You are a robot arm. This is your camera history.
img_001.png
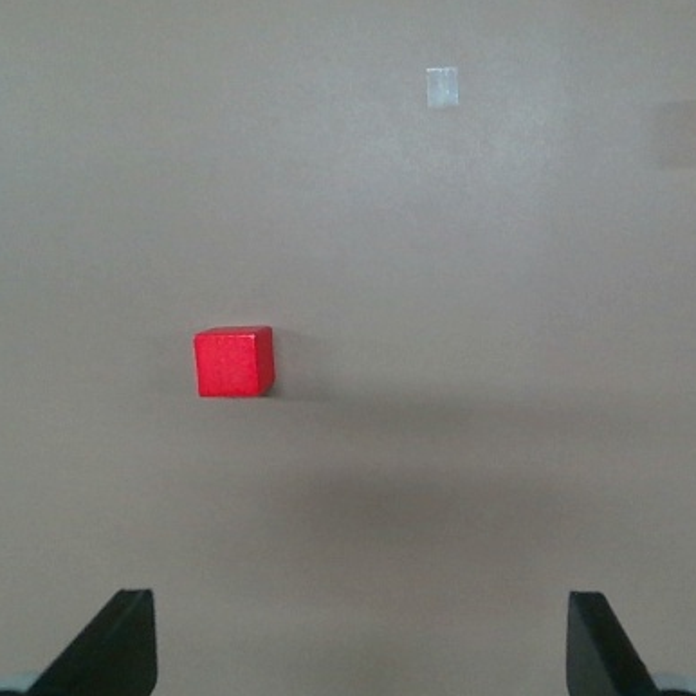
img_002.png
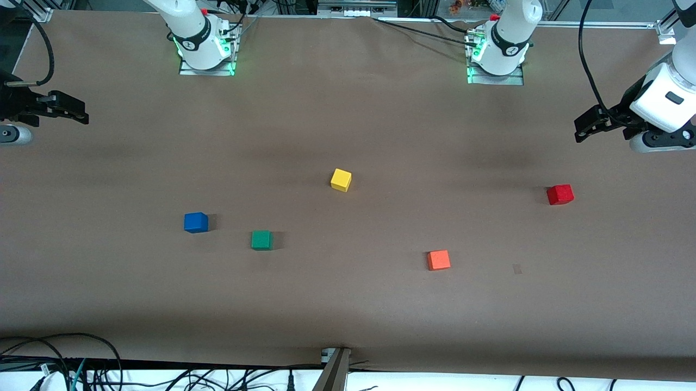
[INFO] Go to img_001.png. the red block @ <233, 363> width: 6.3 cm.
